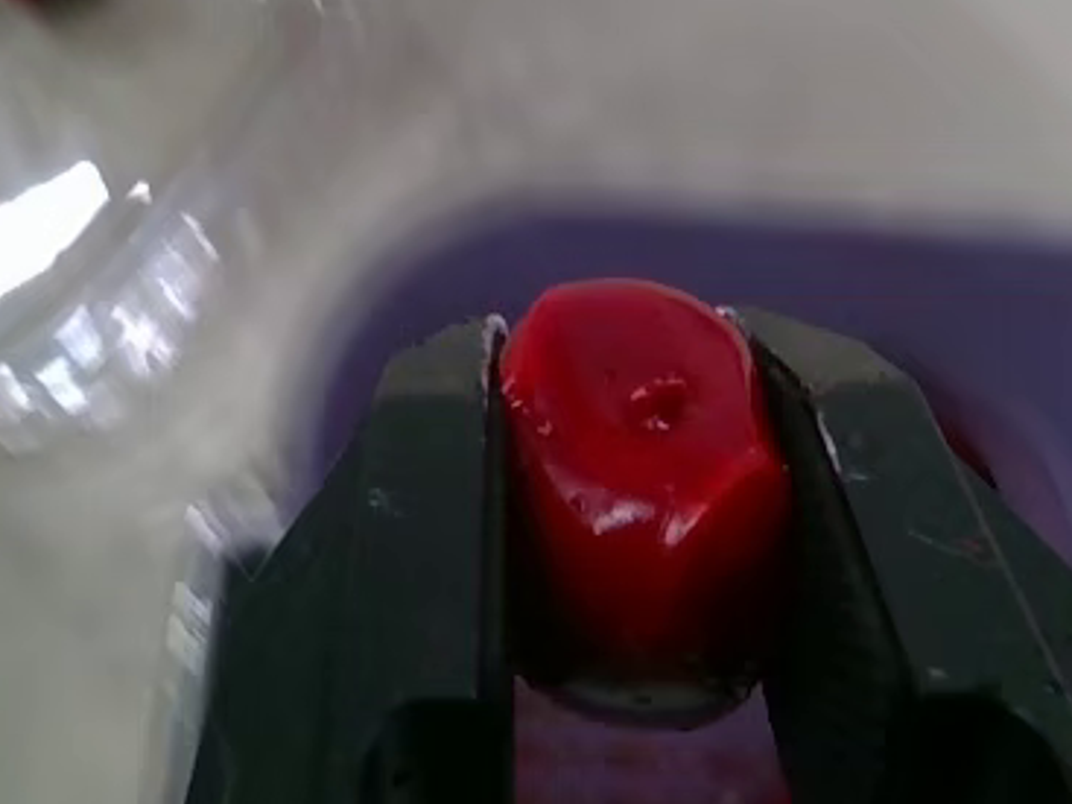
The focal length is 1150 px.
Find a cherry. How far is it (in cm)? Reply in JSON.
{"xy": [646, 489], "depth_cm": 7.2}
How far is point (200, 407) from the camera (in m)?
0.233
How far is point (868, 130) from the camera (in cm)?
25.4
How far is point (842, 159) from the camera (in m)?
0.251
